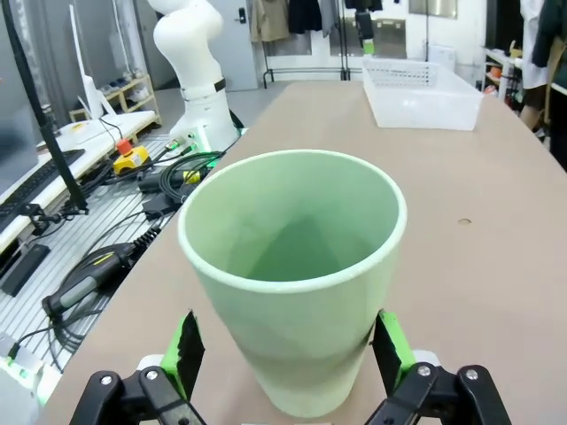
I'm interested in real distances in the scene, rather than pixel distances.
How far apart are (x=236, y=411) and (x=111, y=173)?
2.479ft

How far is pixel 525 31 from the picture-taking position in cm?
123.7

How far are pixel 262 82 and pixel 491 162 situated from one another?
3.66 metres

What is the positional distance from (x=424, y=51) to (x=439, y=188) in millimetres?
3436

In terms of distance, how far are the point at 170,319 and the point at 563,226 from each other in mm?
463

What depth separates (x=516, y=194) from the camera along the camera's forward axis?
1.172 feet

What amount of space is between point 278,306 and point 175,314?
0.22 meters

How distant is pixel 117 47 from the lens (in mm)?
2549

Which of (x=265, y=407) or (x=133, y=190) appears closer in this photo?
(x=265, y=407)

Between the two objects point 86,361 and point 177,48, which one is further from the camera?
point 177,48

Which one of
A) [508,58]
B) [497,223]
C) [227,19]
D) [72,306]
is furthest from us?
[227,19]

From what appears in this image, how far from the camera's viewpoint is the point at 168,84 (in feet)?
14.36

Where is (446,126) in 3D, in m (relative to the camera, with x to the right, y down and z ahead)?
(0.293, -0.178, 0.516)

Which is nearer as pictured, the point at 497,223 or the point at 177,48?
the point at 497,223

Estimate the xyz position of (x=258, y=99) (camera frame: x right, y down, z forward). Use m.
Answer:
(-0.292, -1.339, 3.285)

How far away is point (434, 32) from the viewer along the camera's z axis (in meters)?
2.78

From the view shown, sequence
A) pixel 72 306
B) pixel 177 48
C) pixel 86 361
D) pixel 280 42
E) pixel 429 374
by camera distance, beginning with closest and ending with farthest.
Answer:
pixel 429 374, pixel 86 361, pixel 72 306, pixel 177 48, pixel 280 42

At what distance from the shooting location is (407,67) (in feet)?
2.28

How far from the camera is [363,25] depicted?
2.004ft

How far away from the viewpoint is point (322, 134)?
1.767 ft

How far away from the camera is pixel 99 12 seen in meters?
2.19

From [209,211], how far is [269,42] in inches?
157.46

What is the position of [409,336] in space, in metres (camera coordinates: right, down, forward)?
(0.099, 0.089, 0.234)
